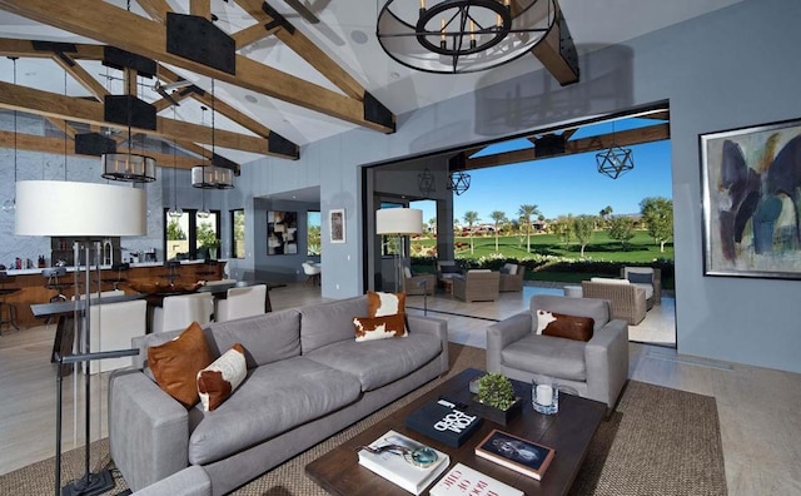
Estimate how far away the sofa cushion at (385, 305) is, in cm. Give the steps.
Endpoints: (367, 303), (405, 303)
Physical size ≈ 37.4 cm
Apparent size = 405 - 367 = 38 px
Focal length ≈ 360 px
Distance from the camera = focal length * physical size / apparent size = 360 * 37.4 / 38 = 354.3 cm
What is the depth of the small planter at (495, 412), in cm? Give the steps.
Endpoints: (468, 407), (521, 408)
Physical size ≈ 28.4 cm
Apparent size = sqrt((521 - 468)^2 + (408 - 407)^2) = 53 px
Distance from the camera = focal length * physical size / apparent size = 360 * 28.4 / 53 = 192.9 cm
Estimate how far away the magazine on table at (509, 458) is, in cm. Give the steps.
Endpoints: (482, 439), (548, 466)
Physical size ≈ 30.8 cm
Apparent size = sqrt((548 - 482)^2 + (466 - 439)^2) = 71 px
Distance from the camera = focal length * physical size / apparent size = 360 * 30.8 / 71 = 156.2 cm
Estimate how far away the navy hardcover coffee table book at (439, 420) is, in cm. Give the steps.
Endpoints: (414, 411), (470, 436)
Physical size ≈ 31.8 cm
Apparent size = sqrt((470 - 414)^2 + (436 - 411)^2) = 61 px
Distance from the camera = focal length * physical size / apparent size = 360 * 31.8 / 61 = 187.7 cm
